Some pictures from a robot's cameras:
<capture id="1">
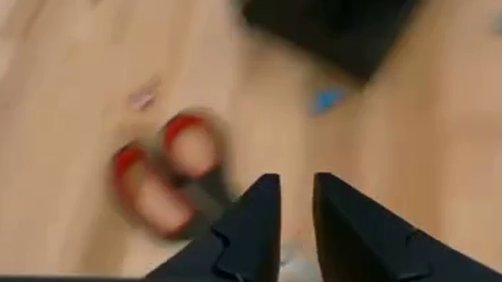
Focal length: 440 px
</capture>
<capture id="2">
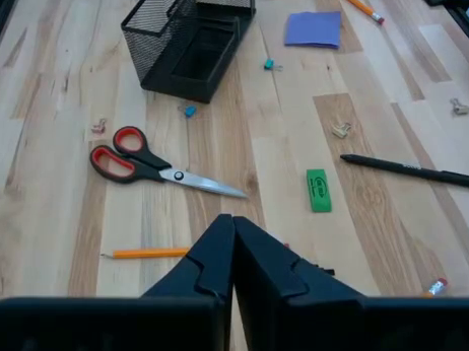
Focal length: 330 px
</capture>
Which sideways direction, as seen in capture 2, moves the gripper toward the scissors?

Left.

